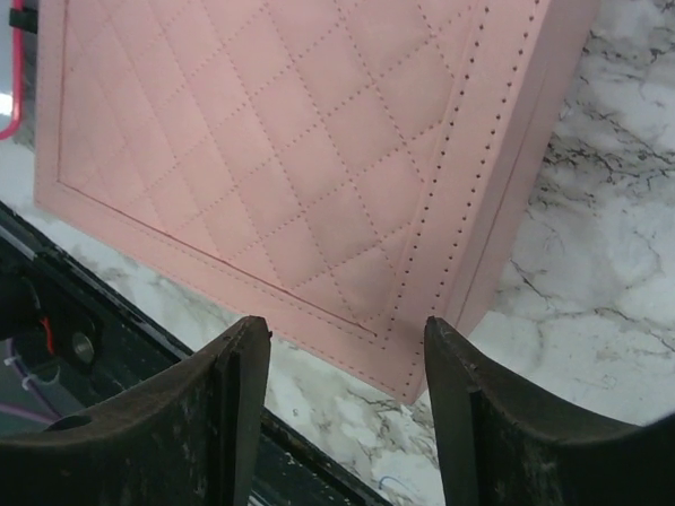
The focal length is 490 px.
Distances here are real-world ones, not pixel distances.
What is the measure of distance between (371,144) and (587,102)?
0.122m

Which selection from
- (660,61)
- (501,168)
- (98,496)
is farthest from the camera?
(660,61)

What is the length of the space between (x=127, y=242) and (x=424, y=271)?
147 millimetres

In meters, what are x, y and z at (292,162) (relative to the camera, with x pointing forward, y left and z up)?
(0.189, 0.017, 0.035)

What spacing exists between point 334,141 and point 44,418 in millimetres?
552

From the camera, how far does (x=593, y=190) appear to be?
0.230 metres

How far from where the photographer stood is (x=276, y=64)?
0.183 m

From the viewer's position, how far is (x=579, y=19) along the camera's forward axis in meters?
0.188

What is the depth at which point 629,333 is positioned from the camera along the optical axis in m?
0.235

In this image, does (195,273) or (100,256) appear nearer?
(195,273)

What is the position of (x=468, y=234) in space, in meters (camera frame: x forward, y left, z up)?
(0.159, -0.043, 0.006)

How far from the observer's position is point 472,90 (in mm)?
149

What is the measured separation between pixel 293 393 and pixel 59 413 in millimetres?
331

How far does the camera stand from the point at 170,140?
8.51 inches

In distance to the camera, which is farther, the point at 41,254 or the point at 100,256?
the point at 41,254

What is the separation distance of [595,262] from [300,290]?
0.487ft

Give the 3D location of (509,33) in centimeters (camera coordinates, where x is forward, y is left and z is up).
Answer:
(14.0, -5.0, 6.4)

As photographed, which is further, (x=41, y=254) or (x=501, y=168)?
(x=41, y=254)

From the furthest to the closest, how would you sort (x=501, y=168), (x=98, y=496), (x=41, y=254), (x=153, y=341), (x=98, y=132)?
(x=41, y=254)
(x=153, y=341)
(x=98, y=132)
(x=501, y=168)
(x=98, y=496)

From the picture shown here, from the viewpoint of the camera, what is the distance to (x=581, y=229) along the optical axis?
23.6cm

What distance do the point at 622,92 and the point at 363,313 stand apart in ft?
0.513

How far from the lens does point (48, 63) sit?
24.6 cm

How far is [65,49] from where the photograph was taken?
238mm
